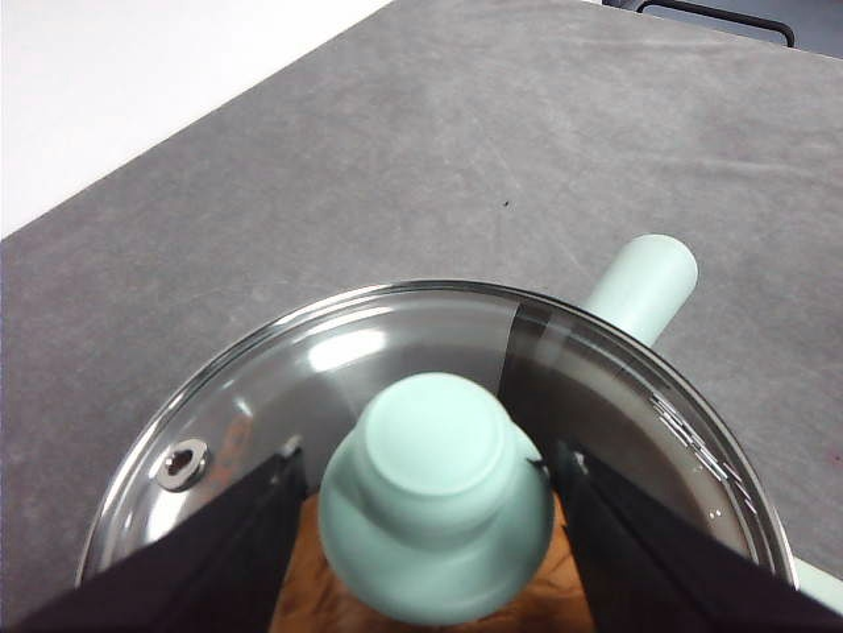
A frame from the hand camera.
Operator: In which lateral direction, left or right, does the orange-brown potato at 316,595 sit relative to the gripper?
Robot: I'd say left.
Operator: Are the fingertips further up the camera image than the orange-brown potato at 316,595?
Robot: Yes.
